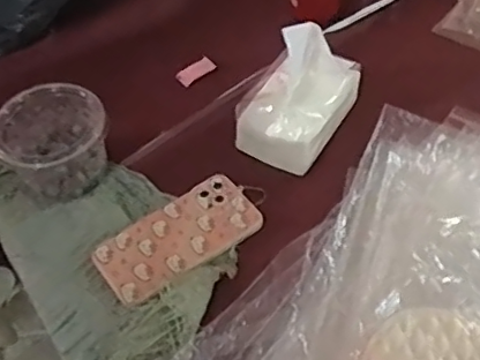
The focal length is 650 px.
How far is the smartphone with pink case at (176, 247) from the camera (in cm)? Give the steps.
Edges: (101, 276), (246, 188)
Real size ≈ 17.0 cm
Apparent size = √((246 − 101)² + (276 − 188)²) = 170 px
Distance from the camera = focal length × real size ÷ apparent size = 650 × 17.0 ÷ 170 = 65.0 cm
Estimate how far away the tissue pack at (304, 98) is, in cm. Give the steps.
Edges: (319, 26), (252, 157)
Real size ≈ 15.9 cm
Apparent size = √((319 − 252)² + (157 − 26)²) = 147 px
Distance from the camera = focal length × real size ÷ apparent size = 650 × 15.9 ÷ 147 = 70.3 cm
